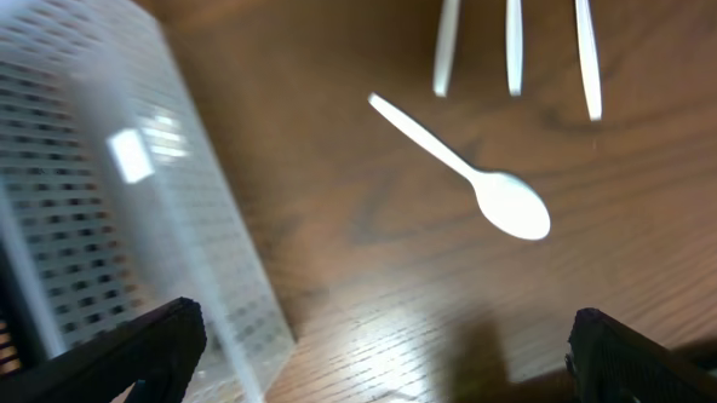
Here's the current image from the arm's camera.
Between the white utensil at (588, 51) and the image centre, which has the smaller pixel x-coordinate, the centre or the object?
[A] the centre
[B] the object
Answer: A
In the camera's view, would moving the gripper a little to the left bring it sideways nearer to the white spoon at (512, 206)?
[A] yes
[B] no
Answer: B
